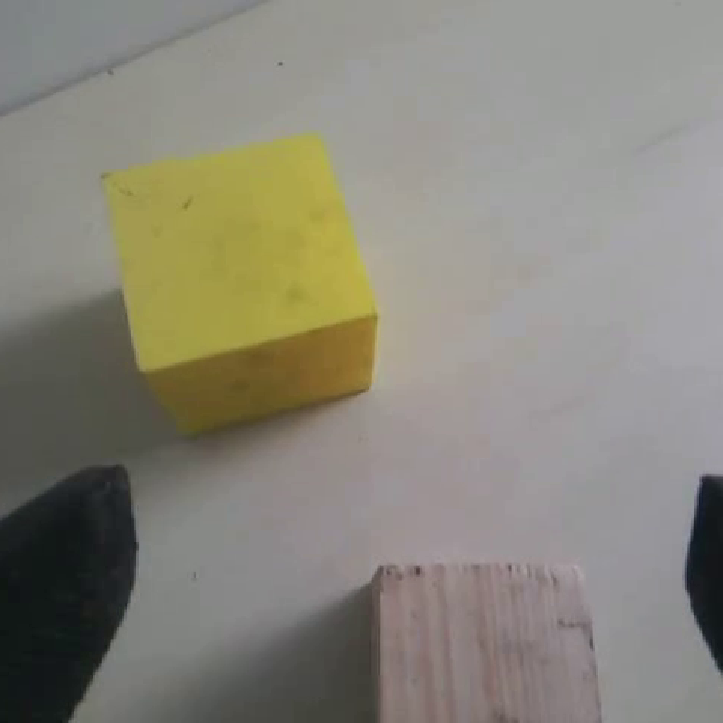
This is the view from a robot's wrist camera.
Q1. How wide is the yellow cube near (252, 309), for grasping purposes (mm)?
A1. 59 mm

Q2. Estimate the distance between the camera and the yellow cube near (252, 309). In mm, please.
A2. 187 mm

